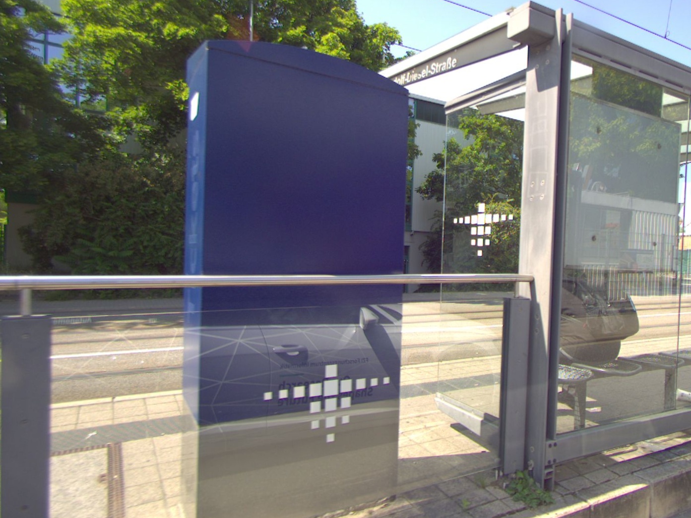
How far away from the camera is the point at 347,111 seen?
6.97ft

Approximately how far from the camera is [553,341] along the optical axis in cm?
306

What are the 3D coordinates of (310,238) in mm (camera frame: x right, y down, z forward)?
(-145, -85, 2099)

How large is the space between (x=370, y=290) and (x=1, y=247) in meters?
20.9

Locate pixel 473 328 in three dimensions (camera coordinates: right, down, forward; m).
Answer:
(2.26, 1.17, 8.37)

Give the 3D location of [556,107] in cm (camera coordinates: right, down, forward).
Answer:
(105, -72, 233)

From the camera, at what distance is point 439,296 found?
54.1ft

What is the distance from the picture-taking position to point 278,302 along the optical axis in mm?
2043

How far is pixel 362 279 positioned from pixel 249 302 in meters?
0.47

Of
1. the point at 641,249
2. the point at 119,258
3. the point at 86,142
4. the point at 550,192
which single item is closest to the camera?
the point at 550,192

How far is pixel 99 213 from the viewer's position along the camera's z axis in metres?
14.4

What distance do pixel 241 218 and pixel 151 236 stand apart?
1392cm

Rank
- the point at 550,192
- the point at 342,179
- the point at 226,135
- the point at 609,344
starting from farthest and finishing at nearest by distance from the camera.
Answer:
the point at 609,344 → the point at 550,192 → the point at 342,179 → the point at 226,135

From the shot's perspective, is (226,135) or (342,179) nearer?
(226,135)

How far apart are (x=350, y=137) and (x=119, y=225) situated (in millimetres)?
14179

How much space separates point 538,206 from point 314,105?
1.19 metres

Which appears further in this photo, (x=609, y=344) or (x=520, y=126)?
(x=609, y=344)

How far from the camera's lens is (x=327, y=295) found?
7.03 ft

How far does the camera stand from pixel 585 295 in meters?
3.08

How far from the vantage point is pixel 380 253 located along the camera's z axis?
223 centimetres

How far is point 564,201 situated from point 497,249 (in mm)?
19862

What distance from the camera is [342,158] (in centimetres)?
215

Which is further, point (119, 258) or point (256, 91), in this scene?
point (119, 258)
